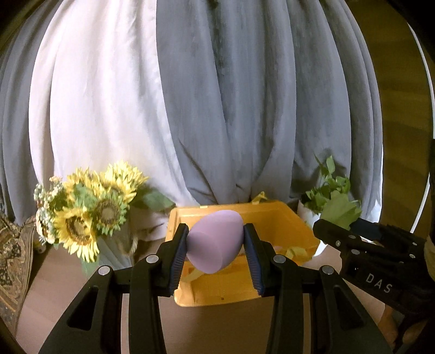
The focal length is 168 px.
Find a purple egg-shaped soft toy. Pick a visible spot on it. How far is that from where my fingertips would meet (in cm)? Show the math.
Where the fingertips would meet: pixel (215, 228), depth ~ 13.1 cm
Purple egg-shaped soft toy: pixel (215, 242), depth ~ 10.0 cm
Forward = object depth - fingertip depth = 10.0 - 13.1 = -3.1 cm
Right of the fingertips ~ 0.0 cm
Down from the fingertips ~ 0.1 cm
Distance = sqrt(forward**2 + right**2 + down**2) = sqrt((-3.1)**2 + 0.0**2 + 0.1**2) = 3.1 cm
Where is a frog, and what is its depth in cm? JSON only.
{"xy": [340, 212], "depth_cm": 12.7}
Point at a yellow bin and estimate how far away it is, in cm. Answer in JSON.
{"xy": [217, 295], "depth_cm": 29.1}
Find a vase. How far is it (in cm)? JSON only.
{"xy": [114, 251], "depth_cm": 28.1}
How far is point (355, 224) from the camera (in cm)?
13.4
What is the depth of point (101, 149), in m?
0.35
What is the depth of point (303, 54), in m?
0.33
